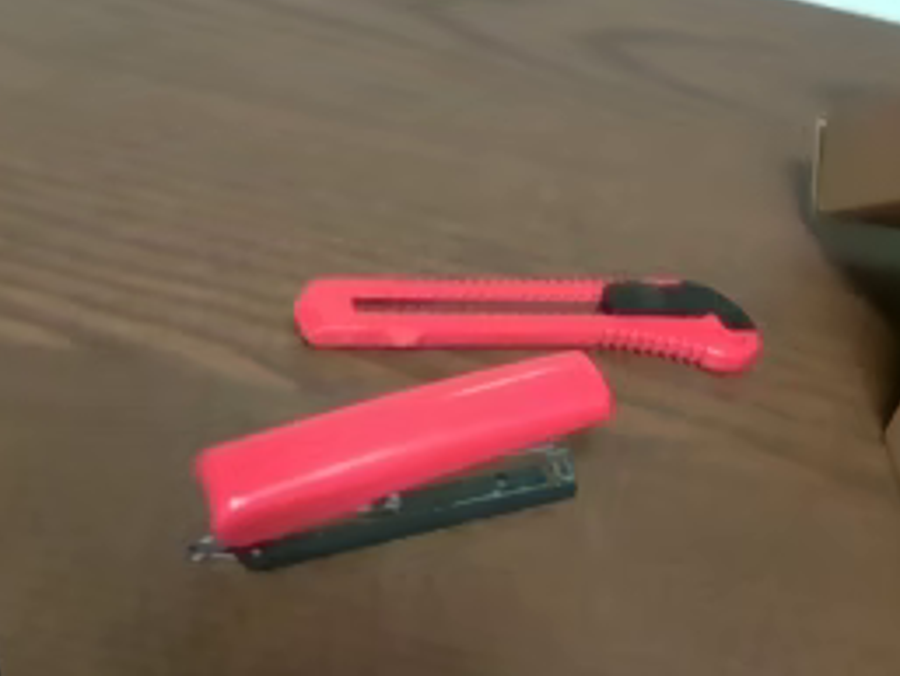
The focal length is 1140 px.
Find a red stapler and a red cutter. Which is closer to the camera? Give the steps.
Red stapler: pixel (351, 481), depth ≈ 26.4 cm
Red cutter: pixel (670, 320), depth ≈ 36.2 cm
Depths: 26.4 < 36.2
Closer to the camera: red stapler
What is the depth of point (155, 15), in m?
0.454
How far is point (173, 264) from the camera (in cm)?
34.8
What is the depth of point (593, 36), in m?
0.525
